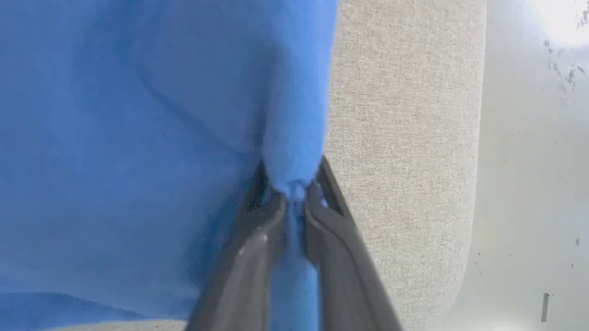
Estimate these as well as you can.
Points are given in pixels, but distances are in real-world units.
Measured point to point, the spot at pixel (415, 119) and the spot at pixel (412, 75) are 0.030 m apart.
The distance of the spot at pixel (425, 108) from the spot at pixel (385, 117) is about 0.034 m.
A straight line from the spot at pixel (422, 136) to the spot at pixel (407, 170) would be 0.026 m long.
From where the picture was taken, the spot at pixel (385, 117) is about 0.236 m away.
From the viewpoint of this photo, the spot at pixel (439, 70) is 0.252 m away.
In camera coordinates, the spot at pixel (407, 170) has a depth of 0.244 m.
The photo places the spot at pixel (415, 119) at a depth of 0.247 m.
